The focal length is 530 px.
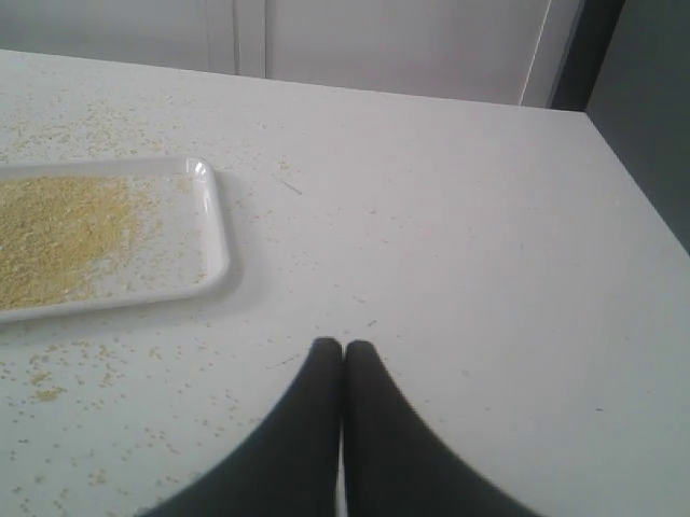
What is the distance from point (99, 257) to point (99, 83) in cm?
35.5

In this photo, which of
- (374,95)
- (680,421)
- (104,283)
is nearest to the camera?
(680,421)

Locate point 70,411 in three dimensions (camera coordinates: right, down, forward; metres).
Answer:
(-0.147, 0.095, 0.290)

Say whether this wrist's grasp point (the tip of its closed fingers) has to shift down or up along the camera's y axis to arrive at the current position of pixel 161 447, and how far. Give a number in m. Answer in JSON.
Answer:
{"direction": "down", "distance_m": 0.077}

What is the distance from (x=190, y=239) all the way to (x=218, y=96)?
11.48 inches

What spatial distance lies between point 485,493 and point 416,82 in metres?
1.049

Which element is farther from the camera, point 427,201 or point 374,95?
point 374,95

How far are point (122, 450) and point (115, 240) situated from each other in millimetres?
176

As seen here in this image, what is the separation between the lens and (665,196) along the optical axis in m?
0.752

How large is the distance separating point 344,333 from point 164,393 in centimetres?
11.5

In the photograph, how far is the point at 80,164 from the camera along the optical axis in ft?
1.561

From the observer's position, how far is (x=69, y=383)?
30.5 cm

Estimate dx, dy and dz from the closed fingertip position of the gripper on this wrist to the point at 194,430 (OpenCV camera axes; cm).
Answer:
(-7.9, 7.2, 16.7)

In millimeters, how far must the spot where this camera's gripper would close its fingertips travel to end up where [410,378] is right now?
215

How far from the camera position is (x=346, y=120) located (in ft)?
2.021

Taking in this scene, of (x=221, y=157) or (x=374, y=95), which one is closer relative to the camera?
(x=221, y=157)

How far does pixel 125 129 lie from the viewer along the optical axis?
1.828ft

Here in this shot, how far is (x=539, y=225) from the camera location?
1.534 ft

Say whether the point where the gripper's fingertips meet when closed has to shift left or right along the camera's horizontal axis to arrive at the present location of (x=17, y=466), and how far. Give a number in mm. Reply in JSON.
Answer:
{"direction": "left", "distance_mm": 160}

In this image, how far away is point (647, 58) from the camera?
0.833 metres

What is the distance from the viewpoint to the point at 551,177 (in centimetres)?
54.0

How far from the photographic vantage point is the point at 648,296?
1.320ft

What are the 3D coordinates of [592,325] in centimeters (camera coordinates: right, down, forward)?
(17.3, 6.1, 37.3)

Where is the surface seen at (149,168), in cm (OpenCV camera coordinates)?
(-17.6, -6.3, 48.6)

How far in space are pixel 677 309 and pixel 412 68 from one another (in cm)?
75.2

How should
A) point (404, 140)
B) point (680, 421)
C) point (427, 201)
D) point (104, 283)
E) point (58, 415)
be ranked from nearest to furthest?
point (58, 415) → point (680, 421) → point (104, 283) → point (427, 201) → point (404, 140)

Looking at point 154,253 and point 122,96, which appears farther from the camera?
point 122,96
